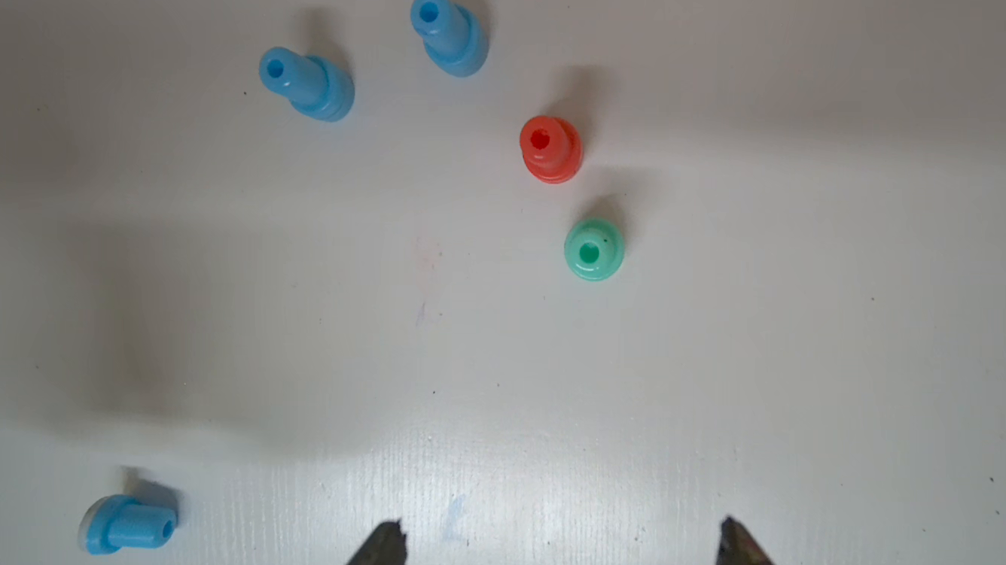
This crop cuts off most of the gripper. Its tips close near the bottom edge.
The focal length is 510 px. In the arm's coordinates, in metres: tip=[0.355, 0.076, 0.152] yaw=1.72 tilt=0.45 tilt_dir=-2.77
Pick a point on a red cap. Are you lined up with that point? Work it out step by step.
Red cap: at (550, 142)
Where the gripper would land: (595, 376)
Offset right in the image ~ -0.015 m
Offset up in the image ~ 0.094 m
Image right, in the arm's axes = (cos(yaw), sin(yaw)) = (cos(1.72), sin(1.72)) = (-0.149, 0.989)
Image up, in the arm's axes = (-sin(yaw), cos(yaw)) = (-0.989, -0.149)
Move = offset right * image right + offset up * image up = -0.015 * (-0.149, 0.989) + 0.094 * (-0.989, -0.149) = (-0.091, -0.029) m
Target = tip + move = (0.355, 0.076) + (-0.091, -0.029) = (0.264, 0.047) m
Length of the move = sqrt((-0.091)**2 + (-0.029)**2) = 0.096 m
Lined up (within 0.02 m)? 0.096 >= 0.02, so no
